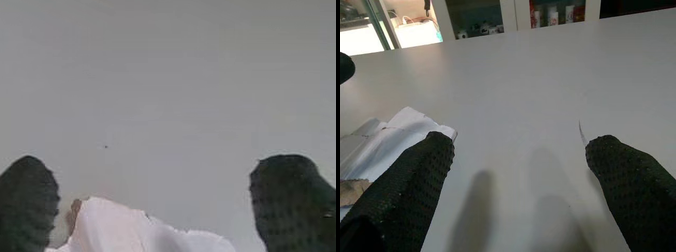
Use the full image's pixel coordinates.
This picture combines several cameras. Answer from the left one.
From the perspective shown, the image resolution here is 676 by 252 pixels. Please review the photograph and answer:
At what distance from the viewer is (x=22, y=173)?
0.282ft

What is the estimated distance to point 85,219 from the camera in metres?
0.157

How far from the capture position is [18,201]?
75 mm

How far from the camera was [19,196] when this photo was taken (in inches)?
3.00

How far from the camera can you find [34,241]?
3.03 inches

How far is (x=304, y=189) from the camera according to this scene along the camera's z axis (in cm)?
8.3

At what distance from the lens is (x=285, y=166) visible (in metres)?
0.094
